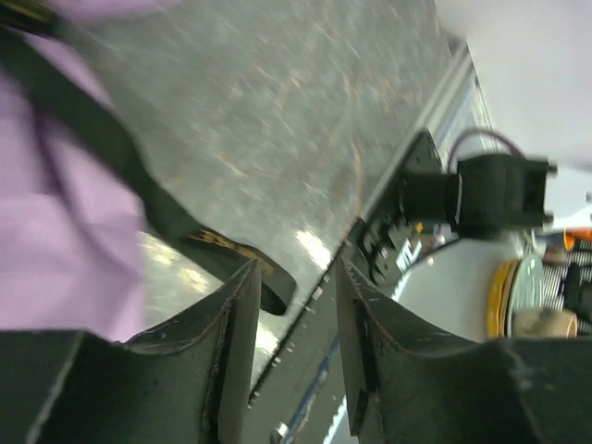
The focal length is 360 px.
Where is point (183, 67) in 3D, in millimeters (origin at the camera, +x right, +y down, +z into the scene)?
(-81, -107, 247)

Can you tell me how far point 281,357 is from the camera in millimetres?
321

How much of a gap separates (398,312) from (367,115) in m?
0.340

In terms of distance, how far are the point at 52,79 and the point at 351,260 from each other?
304 mm

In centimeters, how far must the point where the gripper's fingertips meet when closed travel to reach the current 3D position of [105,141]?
10.3

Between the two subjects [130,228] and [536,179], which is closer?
[130,228]

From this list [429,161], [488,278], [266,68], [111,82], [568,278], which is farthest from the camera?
[568,278]

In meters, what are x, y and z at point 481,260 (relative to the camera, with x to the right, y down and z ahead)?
(0.324, 0.066, 0.648)

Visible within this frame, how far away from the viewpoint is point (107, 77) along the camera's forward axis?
0.214 metres

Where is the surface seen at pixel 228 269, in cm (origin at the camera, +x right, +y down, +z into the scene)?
(-5.6, 3.6, 27.9)

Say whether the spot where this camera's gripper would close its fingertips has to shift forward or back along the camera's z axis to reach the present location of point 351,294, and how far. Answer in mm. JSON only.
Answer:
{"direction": "back", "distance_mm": 42}

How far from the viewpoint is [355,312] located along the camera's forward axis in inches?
3.71

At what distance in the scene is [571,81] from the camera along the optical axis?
1.767 ft

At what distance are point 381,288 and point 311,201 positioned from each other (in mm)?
148

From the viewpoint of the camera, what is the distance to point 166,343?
0.225 feet

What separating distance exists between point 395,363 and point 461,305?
1.972ft

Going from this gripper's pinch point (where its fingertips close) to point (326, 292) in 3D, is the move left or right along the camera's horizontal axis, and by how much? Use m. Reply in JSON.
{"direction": "right", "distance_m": 0.026}

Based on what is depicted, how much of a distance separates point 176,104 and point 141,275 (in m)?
0.128

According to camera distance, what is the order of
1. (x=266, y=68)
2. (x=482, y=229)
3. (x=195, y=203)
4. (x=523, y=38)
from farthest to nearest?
(x=523, y=38), (x=482, y=229), (x=266, y=68), (x=195, y=203)

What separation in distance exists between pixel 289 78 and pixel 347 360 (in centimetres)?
26.3

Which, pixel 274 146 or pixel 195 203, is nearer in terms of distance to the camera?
pixel 195 203

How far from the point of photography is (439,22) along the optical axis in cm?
50.7

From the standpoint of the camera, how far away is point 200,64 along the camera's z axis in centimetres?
25.6

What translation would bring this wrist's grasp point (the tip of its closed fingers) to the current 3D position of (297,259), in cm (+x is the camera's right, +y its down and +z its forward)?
(-0.2, 1.4, 18.2)

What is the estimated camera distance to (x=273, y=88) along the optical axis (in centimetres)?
30.3

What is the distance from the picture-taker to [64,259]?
154 millimetres

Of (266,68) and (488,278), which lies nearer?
(266,68)
